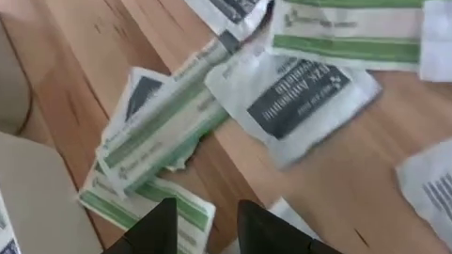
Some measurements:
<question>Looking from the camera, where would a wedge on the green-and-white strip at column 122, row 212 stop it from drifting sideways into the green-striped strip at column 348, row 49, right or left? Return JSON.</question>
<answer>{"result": "right"}</answer>
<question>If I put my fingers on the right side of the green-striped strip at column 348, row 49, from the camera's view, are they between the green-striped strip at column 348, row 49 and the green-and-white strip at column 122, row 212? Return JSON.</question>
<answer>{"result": "no"}</answer>
